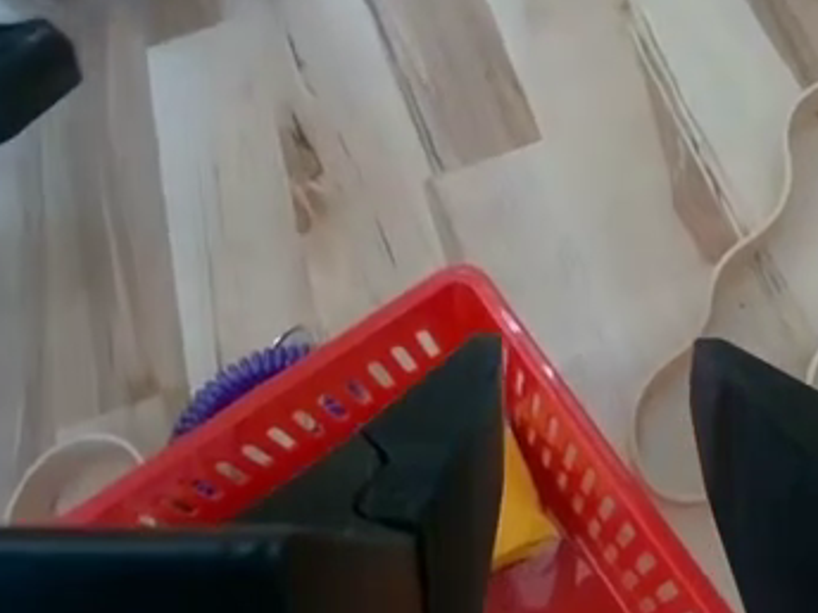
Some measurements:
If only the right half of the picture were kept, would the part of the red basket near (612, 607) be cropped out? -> No.
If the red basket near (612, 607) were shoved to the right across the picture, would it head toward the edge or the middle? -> The edge.
